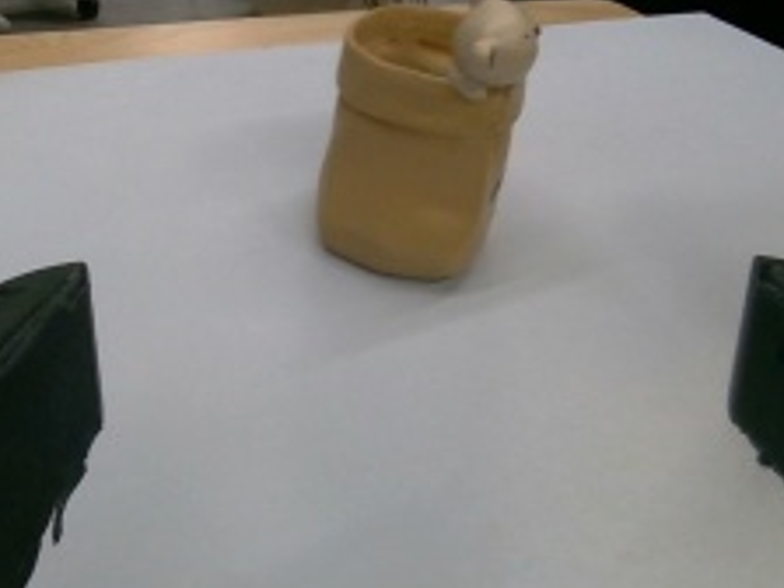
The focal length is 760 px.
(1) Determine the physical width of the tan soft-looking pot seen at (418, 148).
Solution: around 0.061 m
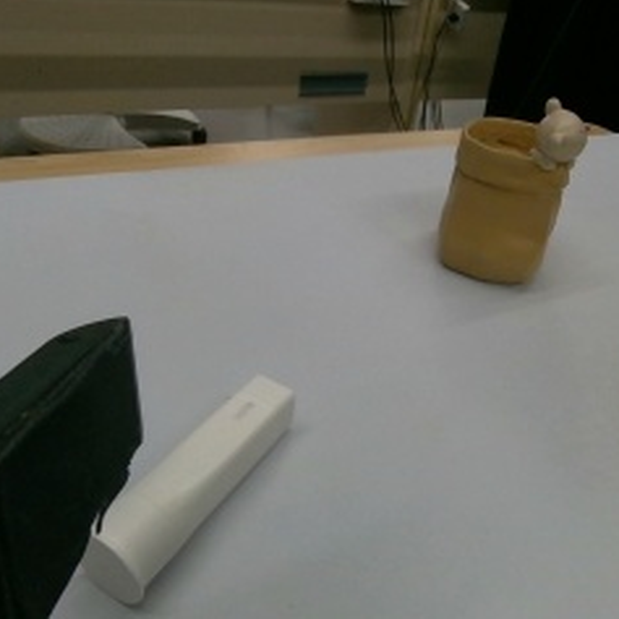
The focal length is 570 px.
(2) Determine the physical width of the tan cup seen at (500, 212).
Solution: around 0.060 m
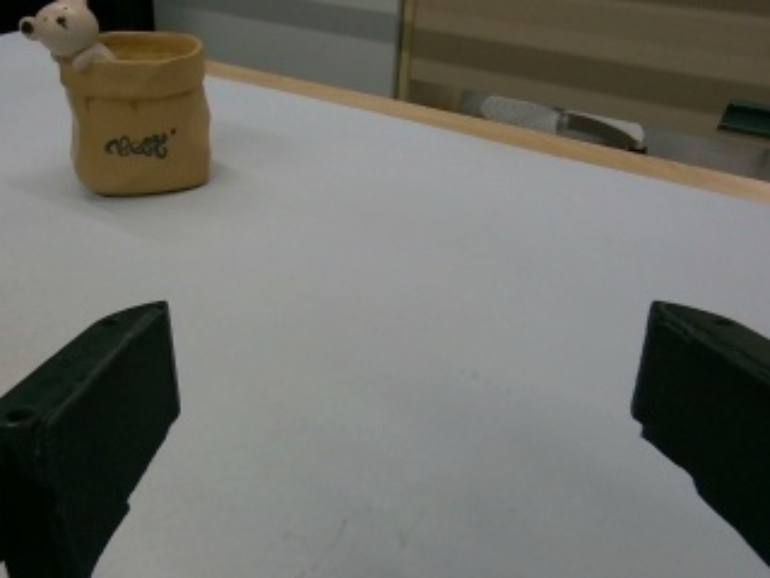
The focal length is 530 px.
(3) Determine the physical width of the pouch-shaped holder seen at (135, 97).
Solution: around 0.071 m
